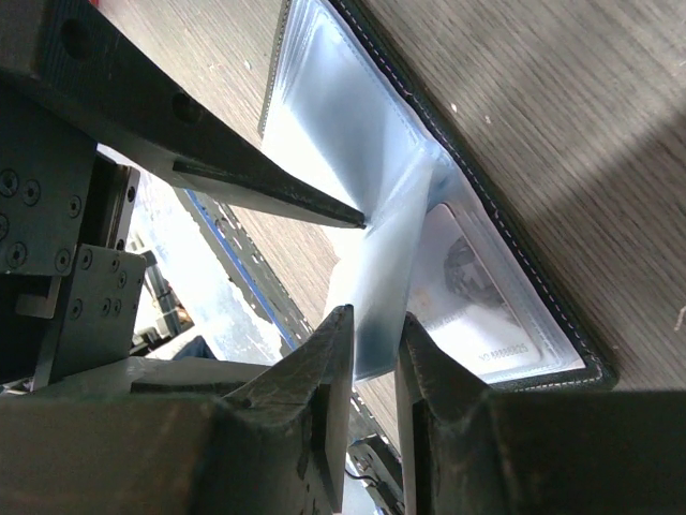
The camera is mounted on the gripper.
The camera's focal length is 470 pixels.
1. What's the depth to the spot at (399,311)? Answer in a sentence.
The depth is 13.0 centimetres.
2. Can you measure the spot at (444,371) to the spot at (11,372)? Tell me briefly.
Somewhere around 12.6 centimetres.
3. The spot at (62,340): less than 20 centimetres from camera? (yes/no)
Yes.
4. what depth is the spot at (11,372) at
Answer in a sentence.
It's about 14.0 centimetres away.
